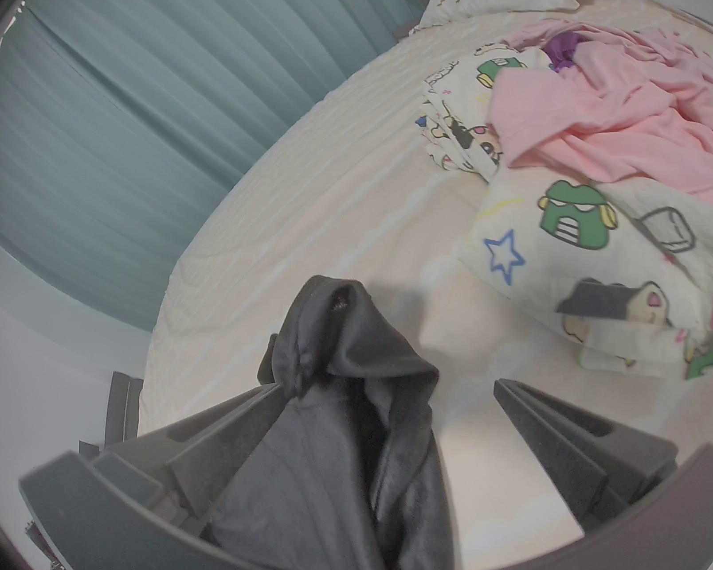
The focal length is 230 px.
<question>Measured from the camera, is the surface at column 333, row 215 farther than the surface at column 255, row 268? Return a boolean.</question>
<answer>False</answer>
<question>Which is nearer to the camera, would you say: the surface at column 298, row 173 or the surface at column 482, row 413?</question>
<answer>The surface at column 482, row 413.</answer>
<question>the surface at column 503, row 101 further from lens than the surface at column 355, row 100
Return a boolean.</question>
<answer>False</answer>
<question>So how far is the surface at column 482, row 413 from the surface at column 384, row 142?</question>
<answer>Around 31.6 cm.</answer>
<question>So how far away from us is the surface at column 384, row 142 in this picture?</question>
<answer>Around 27.7 cm.</answer>
